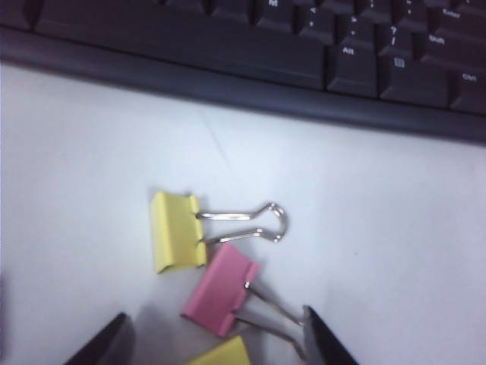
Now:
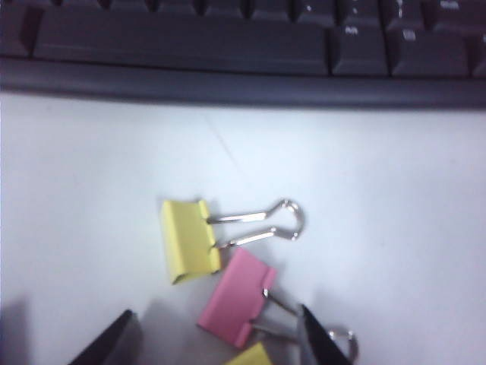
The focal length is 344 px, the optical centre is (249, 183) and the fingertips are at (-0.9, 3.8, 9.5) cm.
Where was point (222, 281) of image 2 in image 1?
[208, 274]
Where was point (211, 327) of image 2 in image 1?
[196, 317]
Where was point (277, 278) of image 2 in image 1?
[258, 273]
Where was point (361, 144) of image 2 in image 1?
[343, 159]
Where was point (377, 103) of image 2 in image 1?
[366, 122]
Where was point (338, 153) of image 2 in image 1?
[322, 166]
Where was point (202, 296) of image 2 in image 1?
[186, 286]
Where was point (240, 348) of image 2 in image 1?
[222, 337]
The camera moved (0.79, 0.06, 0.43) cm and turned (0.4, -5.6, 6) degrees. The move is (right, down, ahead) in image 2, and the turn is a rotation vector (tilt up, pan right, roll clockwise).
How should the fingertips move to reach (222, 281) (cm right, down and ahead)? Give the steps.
In image 1: (208, 274)
Lens distortion: small
Corrected for the turn = (208, 274) rotated by (-0.4, 5.6, -6) degrees = (252, 278)
Parallax in x = 252 - 222 = 30 px
Pixels from centre = 252 - 249 = 3 px
Depth = (focal length * move right - pixels from centre * move ahead) / parallax = (344 * 0.79 - 3 * 0.43) / 30 = (271.76 - 1.29) / 30 = 270.47 / 30 = 9.0 cm
Right of the camera = (x - centre x) * depth / focal length = (222 - 249) * 9.0 / 344 = -0.7 cm
Down from the camera = (y - centre y) * depth / focal length = (281 - 183) * 9.0 / 344 = 2.6 cm
From the fingertips = (right, down, depth) - fingertips = (-0.7, 2.6, 9.0) - (-0.9, 3.8, 9.5) = (0.2, -1.2, -0.5) cm
Would closing now pinch that exact spot? maybe
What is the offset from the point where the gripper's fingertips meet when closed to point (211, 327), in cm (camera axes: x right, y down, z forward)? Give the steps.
In image 1: (196, 317)
Lens distortion: small
Corrected for the turn = (196, 317) rotated by (-0.4, 5.6, -6) degrees = (244, 322)
Parallax in x = 244 - 211 = 33 px
Pixels from centre = 244 - 249 = -5 px
Depth = (focal length * move right - pixels from centre * move ahead) / parallax = (344 * 0.79 - (-5) * 0.43) / 33 = (271.76 - (-2.15)) / 33 = 273.91 / 33 = 8.3 cm
Right of the camera = (x - centre x) * depth / focal length = (211 - 249) * 8.3 / 344 = -0.9 cm
Down from the camera = (y - centre y) * depth / focal length = (327 - 183) * 8.3 / 344 = 3.5 cm
From the fingertips = (right, down, depth) - fingertips = (-0.9, 3.5, 8.3) - (-0.9, 3.8, 9.5) = (0.0, -0.3, -1.2) cm
Would closing now pinch that exact spot? yes
